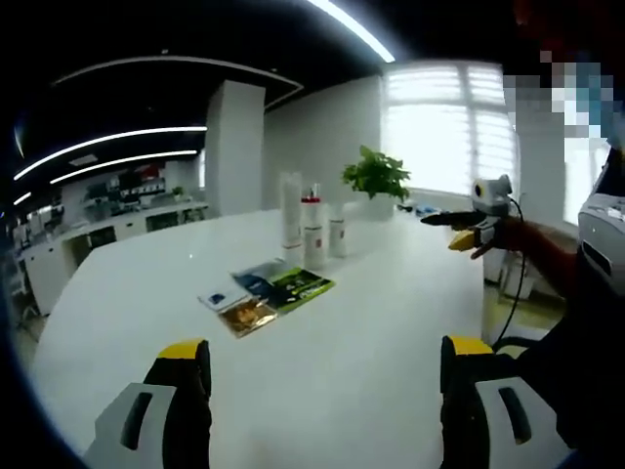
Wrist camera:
How far does the camera sit from the surface at (427, 144)? approx. 194.4 centimetres
Which is closest to the camera between the wide white table @ (321, 372) and the surface at (232, 196)? the wide white table @ (321, 372)
What's the distance between the thick white column @ (235, 147) and the green potted plant @ (372, 176)? approx. 223.9 centimetres
